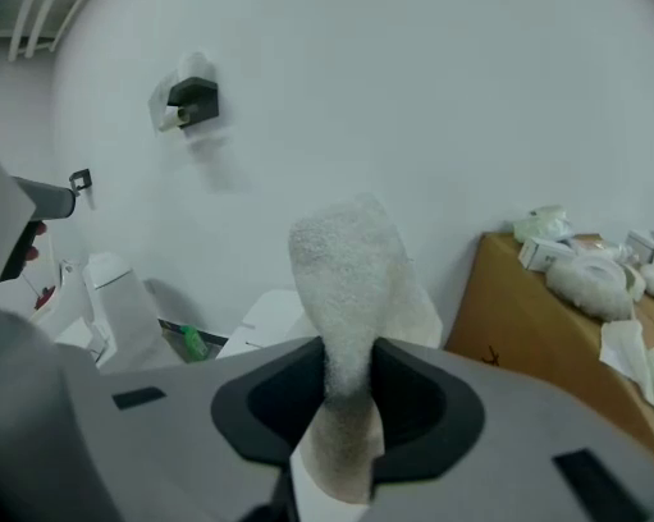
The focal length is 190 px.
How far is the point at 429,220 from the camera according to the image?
0.442 m

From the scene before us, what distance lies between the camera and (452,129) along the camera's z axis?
0.322m

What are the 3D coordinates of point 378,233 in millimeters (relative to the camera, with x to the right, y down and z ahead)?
(30, -16, 108)

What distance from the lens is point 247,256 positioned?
2.058ft

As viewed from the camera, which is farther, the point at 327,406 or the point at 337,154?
the point at 337,154

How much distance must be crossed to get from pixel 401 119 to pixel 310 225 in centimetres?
40.4

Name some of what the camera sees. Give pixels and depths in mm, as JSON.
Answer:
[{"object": "cloth", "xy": [343, 288], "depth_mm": 105}]

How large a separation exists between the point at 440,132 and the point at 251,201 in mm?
521

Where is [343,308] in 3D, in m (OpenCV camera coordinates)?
(0.009, 0.026, 0.103)

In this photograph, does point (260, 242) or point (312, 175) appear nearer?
point (312, 175)

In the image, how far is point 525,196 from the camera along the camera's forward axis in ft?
1.111

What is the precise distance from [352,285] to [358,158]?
0.400 meters

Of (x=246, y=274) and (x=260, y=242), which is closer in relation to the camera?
(x=260, y=242)

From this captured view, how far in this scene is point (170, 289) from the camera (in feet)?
2.844

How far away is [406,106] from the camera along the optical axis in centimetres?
32.4

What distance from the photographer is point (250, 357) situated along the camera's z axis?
0.080 metres

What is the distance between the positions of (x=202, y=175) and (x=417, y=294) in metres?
0.663

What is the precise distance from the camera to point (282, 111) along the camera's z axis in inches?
15.22
